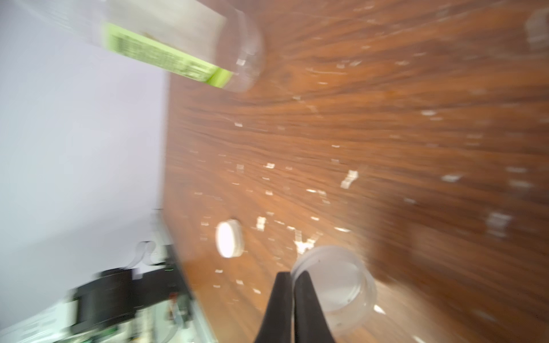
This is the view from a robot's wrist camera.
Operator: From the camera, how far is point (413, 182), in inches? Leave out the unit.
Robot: 3.9
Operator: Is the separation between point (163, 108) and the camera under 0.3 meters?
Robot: nope
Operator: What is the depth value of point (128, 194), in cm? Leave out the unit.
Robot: 56.3
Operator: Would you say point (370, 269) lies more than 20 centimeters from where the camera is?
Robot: nope
